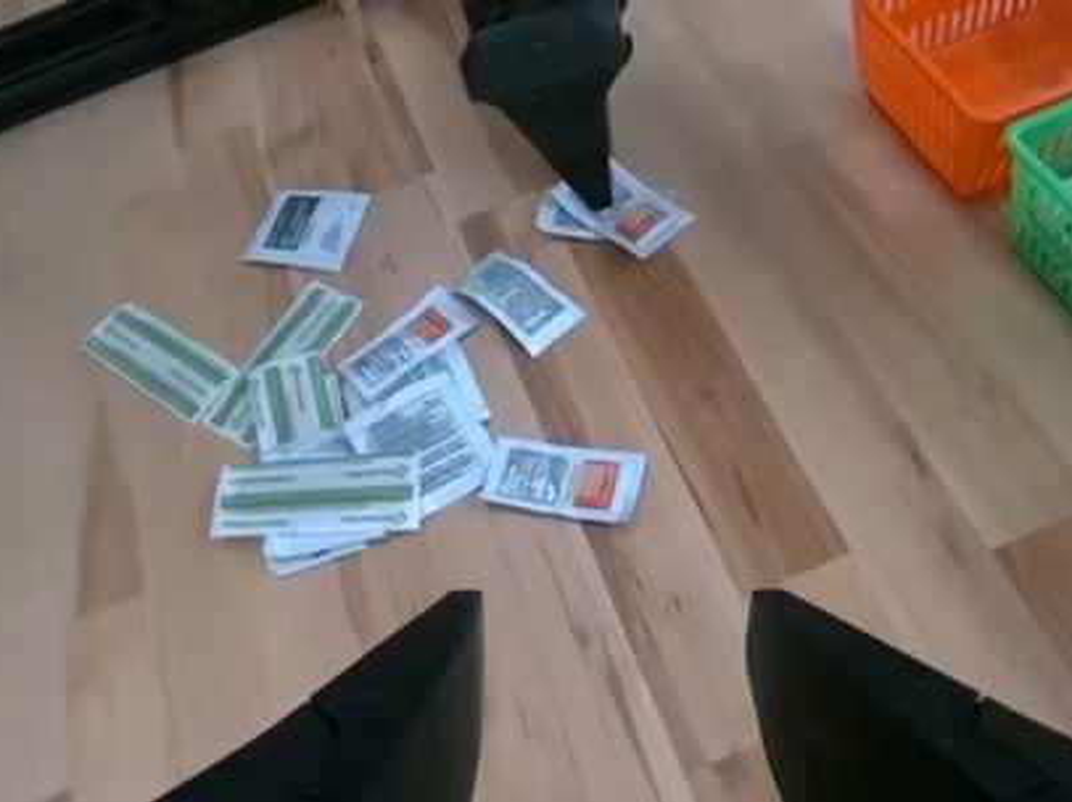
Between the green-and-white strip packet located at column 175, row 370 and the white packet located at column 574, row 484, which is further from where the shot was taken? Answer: The green-and-white strip packet.
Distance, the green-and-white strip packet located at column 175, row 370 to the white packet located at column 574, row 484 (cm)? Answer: Roughly 20.8 cm.
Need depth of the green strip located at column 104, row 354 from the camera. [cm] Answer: Roughly 42.4 cm.
